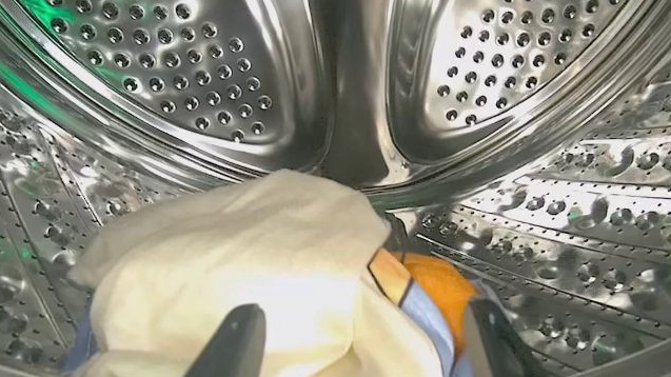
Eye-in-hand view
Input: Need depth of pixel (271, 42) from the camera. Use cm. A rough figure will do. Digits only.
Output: 37
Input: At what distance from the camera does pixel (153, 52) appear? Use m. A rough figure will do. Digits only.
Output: 0.37
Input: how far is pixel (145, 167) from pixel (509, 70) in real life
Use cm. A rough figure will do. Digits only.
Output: 27
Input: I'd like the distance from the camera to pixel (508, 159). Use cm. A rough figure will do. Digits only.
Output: 40
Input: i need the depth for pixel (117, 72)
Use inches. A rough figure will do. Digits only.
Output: 14
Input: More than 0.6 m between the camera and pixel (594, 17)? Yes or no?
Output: no
